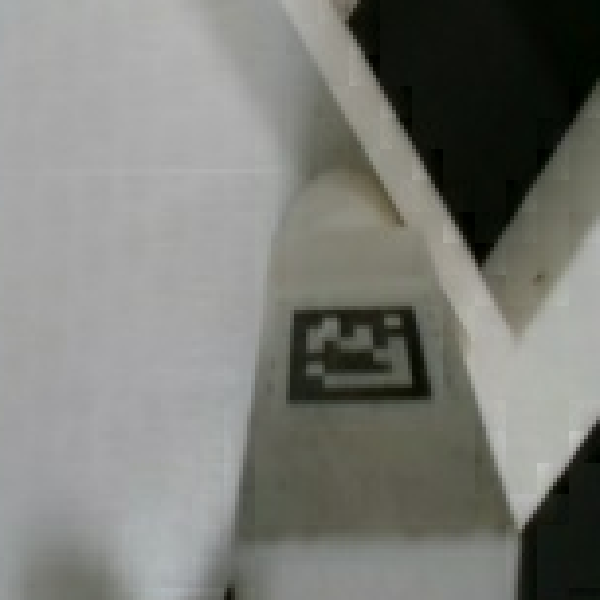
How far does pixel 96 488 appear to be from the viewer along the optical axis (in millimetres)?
161

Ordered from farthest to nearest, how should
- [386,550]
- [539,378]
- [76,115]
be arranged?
[76,115] > [539,378] > [386,550]

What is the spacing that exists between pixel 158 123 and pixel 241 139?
0.062 ft

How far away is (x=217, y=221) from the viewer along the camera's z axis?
0.488 feet

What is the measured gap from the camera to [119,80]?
0.14 meters

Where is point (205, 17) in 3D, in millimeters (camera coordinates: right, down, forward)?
(-21, -36, 141)

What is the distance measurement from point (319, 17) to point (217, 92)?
0.04m

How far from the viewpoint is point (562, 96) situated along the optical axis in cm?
14.3

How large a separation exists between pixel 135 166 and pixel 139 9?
0.02 m

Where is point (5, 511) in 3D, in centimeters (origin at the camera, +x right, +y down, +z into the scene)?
(-7.6, 3.1, 16.3)

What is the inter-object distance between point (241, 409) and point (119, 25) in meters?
0.06

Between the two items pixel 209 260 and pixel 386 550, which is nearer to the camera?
pixel 386 550

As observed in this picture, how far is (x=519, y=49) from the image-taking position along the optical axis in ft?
0.46

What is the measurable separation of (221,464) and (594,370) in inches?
3.50

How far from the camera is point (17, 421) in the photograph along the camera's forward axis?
0.16m

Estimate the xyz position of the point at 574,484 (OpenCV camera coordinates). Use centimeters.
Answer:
(7.3, 2.7, 16.1)

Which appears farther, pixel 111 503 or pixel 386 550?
pixel 111 503

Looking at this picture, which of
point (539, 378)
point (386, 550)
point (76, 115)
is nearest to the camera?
point (386, 550)

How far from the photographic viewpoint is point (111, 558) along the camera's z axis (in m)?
0.17

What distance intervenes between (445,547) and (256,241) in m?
0.10

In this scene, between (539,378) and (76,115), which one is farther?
(76,115)

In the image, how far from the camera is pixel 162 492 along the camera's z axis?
161 millimetres

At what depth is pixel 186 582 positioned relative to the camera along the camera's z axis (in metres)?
0.17
